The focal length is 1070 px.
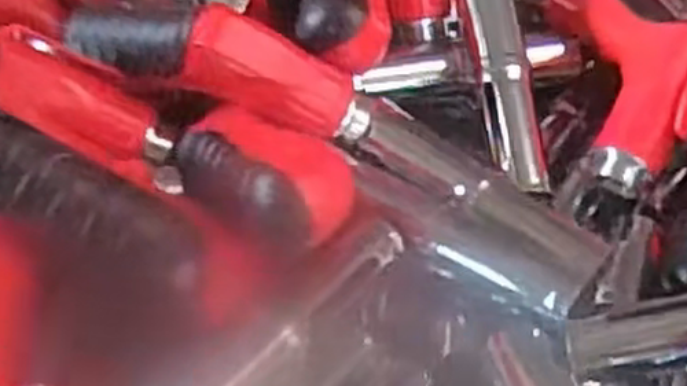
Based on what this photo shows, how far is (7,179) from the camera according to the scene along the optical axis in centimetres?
37.9

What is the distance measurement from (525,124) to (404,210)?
8.4 centimetres

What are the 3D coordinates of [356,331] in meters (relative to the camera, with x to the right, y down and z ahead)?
(0.005, 0.053, 0.411)

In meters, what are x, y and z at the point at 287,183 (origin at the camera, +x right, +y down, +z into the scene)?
(-0.019, -0.003, 0.382)

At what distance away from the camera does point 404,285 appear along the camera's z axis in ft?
1.381

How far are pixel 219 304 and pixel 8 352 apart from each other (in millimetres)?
71

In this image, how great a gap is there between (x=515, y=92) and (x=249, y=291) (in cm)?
16.3

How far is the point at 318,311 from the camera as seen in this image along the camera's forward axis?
0.404m

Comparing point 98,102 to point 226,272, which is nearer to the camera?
point 226,272

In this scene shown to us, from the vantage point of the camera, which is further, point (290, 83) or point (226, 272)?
point (290, 83)

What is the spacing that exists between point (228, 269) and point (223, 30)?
98 millimetres

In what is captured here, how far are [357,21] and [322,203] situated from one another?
4.12 inches

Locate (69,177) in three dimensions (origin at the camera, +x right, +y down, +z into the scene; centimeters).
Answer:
(-9.4, -0.5, 38.5)

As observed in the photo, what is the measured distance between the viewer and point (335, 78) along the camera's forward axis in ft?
1.485

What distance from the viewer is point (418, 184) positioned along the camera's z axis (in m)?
0.442

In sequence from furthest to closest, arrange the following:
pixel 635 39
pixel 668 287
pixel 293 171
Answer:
pixel 635 39
pixel 668 287
pixel 293 171

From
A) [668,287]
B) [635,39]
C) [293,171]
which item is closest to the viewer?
[293,171]

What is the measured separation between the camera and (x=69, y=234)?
0.381 m

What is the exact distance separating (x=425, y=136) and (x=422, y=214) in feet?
0.176

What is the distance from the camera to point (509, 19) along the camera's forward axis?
0.492m

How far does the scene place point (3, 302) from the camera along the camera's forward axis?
38.4 centimetres

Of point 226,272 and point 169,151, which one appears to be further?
point 169,151

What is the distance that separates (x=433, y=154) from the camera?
1.506 ft
